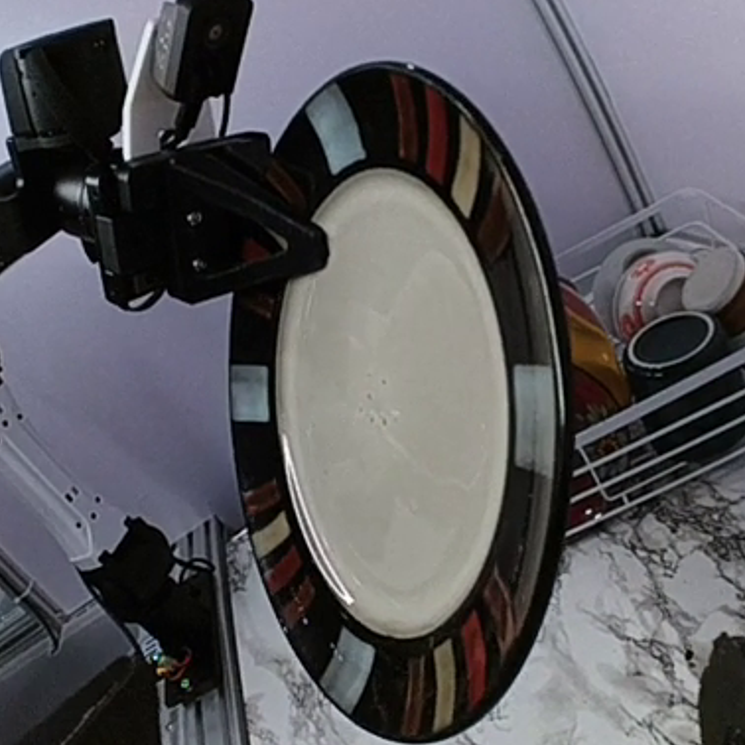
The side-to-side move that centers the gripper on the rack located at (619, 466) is 0.15 meters to the right.
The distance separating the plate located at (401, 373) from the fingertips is 0.14 meters.
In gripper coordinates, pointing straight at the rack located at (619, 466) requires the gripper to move down.
